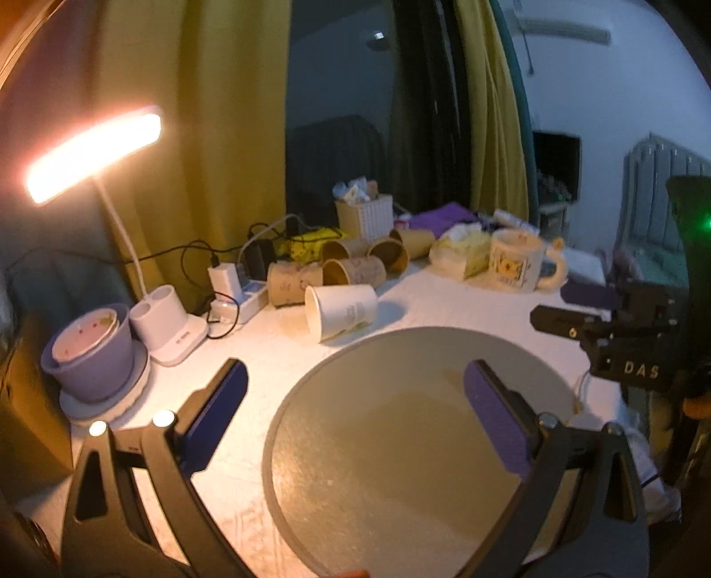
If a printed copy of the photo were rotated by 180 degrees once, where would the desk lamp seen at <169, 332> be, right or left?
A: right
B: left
A
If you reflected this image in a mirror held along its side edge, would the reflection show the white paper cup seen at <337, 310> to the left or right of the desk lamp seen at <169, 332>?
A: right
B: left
B
